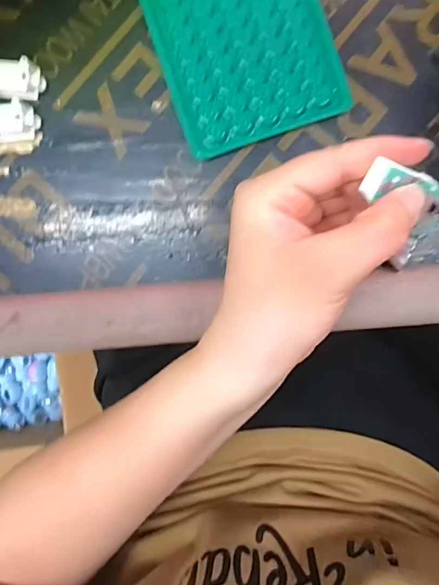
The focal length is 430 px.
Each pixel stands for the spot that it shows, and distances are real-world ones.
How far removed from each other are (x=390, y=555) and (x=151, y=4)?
316 mm

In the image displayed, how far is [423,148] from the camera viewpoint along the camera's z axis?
172 millimetres

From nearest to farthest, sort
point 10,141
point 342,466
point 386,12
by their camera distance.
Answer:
point 386,12 → point 10,141 → point 342,466

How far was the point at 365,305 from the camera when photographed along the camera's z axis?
0.231 meters

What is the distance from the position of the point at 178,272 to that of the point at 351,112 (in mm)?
135

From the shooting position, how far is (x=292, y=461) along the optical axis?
1.028ft

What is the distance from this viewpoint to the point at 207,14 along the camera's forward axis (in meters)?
0.224

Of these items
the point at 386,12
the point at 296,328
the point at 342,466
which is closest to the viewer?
the point at 296,328

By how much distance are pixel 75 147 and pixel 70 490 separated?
0.618 feet

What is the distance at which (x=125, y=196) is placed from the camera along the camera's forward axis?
24.5 centimetres

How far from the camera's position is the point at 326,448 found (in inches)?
12.52

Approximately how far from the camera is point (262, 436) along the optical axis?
12.94 inches

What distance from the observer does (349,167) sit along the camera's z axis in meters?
0.178

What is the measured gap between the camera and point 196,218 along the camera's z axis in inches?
9.67

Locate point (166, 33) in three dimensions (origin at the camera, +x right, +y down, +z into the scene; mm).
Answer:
(-30, -146, 225)

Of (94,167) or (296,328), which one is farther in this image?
(94,167)

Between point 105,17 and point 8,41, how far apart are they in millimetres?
58

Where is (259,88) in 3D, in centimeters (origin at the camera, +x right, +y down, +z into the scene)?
(2.3, -11.6, 22.8)

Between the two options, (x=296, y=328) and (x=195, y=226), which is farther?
(x=195, y=226)

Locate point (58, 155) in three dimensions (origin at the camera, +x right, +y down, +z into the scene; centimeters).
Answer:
(-9.1, -7.9, 24.4)

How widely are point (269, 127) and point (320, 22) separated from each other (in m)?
0.066

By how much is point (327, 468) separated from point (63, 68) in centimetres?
30.0

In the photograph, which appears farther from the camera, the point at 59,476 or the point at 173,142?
the point at 59,476
